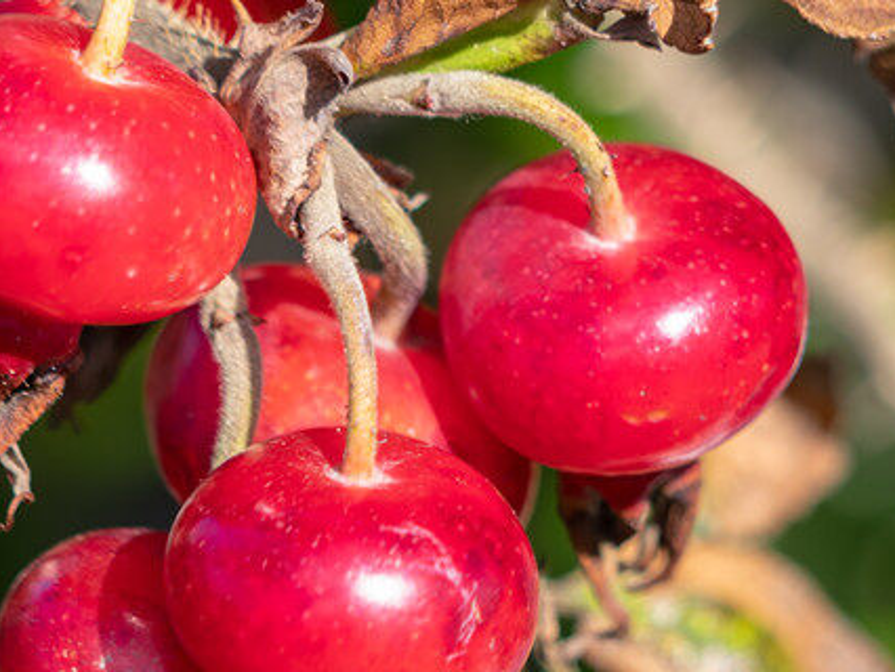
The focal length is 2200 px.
Question: The dried brown leaf near (769, 475) or the spot at (858, 169), which one's closer?
Answer: dried brown leaf near (769, 475)

Question: Estimate how far from the lens the twig near (887, 313) is. Give it in millimetres.
Answer: 197

Question: Which of the spot at (778, 452) or the spot at (864, 376) is the shorter distance from the camera?
Answer: spot at (778, 452)

